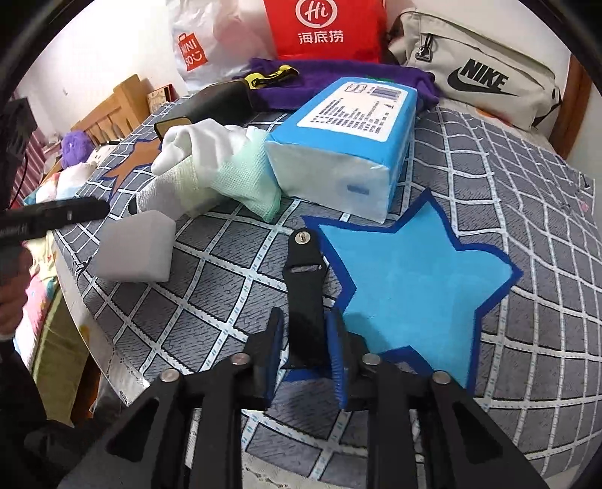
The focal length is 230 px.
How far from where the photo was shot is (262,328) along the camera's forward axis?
0.133m

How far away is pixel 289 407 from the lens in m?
0.104

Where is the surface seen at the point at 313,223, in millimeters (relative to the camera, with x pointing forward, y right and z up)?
(166, 6, 24)

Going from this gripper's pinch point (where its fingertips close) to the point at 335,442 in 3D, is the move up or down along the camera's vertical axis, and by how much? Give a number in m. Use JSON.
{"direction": "down", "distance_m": 0.059}

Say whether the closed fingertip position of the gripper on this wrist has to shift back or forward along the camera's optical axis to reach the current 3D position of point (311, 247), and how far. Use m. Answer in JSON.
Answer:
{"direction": "forward", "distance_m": 0.022}

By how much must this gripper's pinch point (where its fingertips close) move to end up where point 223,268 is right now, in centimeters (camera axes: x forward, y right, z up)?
(2.8, -5.9, 2.8)

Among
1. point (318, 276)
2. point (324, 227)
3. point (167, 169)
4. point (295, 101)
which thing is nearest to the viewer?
point (318, 276)

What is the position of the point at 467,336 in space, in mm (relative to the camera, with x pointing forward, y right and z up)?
(106, 95, -47)

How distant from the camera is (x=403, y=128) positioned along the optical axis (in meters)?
0.140

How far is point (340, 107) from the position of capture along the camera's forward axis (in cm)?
15.4

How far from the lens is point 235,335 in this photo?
13.3 centimetres

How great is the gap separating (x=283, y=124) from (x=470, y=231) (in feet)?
0.527

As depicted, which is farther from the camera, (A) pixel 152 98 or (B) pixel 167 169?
(A) pixel 152 98

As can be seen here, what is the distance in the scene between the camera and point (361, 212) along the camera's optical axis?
162mm

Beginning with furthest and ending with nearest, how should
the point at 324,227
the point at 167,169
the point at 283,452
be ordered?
1. the point at 167,169
2. the point at 324,227
3. the point at 283,452

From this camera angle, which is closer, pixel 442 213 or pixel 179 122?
pixel 442 213

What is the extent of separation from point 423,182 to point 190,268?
205mm

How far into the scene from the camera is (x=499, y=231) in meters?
0.128

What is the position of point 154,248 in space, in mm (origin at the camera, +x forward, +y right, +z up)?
(136, -104, 5)

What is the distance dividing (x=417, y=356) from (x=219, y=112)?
1.008 feet

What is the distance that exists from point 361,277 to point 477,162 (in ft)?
0.603

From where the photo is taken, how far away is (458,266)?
130mm

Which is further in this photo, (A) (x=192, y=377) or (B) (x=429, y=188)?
(B) (x=429, y=188)

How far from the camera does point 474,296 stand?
4.56 inches

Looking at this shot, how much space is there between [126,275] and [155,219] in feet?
0.163

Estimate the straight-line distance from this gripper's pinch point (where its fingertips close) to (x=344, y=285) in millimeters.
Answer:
30

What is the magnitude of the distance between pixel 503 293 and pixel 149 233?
244mm
